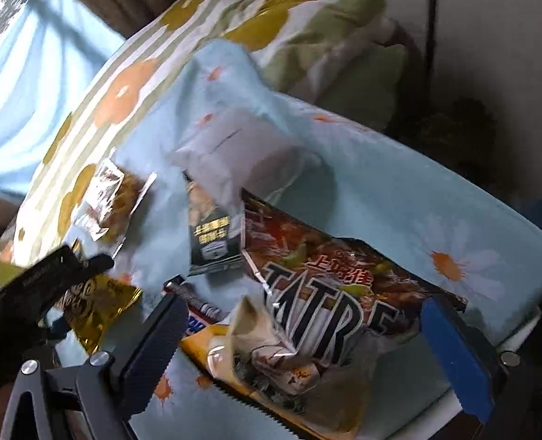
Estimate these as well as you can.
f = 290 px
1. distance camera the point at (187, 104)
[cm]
It's 31.0 centimetres away.
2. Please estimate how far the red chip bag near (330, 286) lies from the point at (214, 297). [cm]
~12.8 centimetres
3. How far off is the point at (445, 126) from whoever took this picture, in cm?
Its depth is about 58.2 centimetres.
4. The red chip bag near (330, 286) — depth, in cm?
Its depth is about 11.1 centimetres.
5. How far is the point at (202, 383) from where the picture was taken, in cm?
Close to 19.6 centimetres.
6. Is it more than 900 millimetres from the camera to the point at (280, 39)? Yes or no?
No.
